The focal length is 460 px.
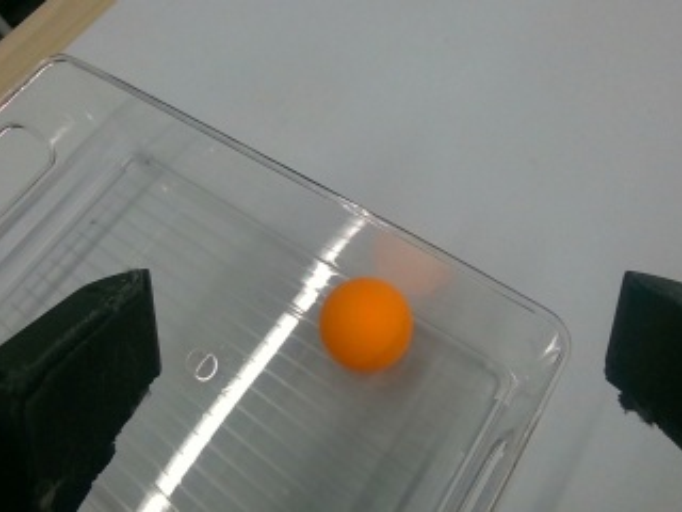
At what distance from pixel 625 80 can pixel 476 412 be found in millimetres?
213

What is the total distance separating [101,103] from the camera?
9.54 inches

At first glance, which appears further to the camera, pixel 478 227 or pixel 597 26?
pixel 597 26

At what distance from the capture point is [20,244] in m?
0.28

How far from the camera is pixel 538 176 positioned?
0.25m

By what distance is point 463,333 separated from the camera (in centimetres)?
22.4

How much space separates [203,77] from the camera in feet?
1.05

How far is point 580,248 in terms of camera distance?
233 mm

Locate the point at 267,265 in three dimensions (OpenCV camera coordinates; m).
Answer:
(-0.040, 0.005, 0.252)

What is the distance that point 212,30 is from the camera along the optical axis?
1.107 feet

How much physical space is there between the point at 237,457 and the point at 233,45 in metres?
0.27

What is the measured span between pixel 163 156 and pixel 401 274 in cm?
17.2

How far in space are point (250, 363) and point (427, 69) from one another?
0.686 ft

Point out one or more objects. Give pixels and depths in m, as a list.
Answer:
- ribbed bin floor [209, 321]: 0.244 m
- orange ball [365, 323]: 0.190 m

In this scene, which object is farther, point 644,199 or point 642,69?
point 642,69

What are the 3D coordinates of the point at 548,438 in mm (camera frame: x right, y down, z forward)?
(91, 80, 202)

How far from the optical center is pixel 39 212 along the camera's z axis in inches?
11.53
